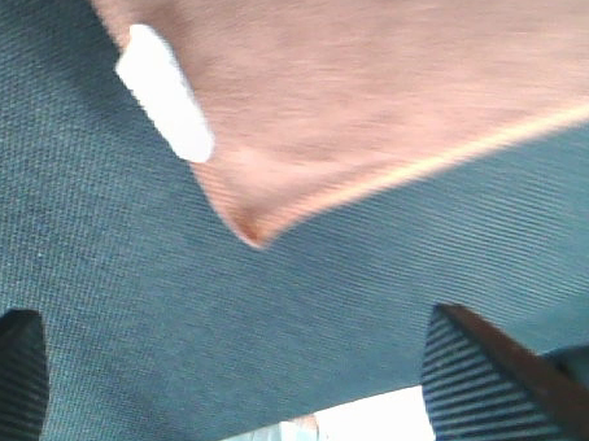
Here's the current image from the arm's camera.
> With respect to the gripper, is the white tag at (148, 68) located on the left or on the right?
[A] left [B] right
A
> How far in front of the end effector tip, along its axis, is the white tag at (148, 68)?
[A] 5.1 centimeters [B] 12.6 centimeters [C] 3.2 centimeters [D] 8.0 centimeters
D
